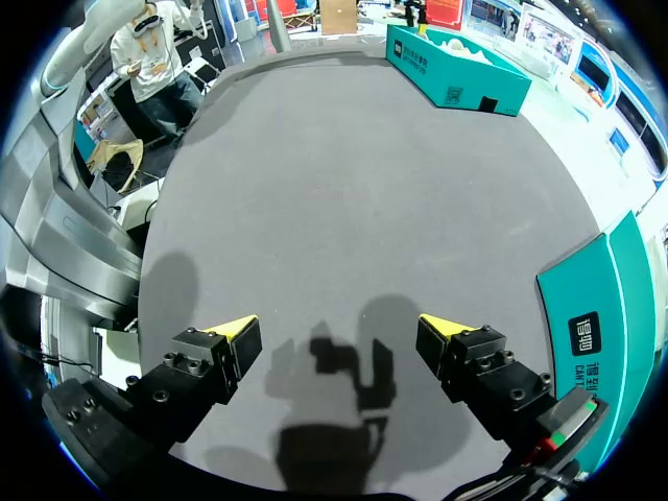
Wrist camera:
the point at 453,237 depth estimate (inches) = 10.4
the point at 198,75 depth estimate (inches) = 48.5
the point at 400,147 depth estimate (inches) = 13.4
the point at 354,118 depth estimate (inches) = 15.1
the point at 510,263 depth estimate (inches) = 9.4
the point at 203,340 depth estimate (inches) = 2.6
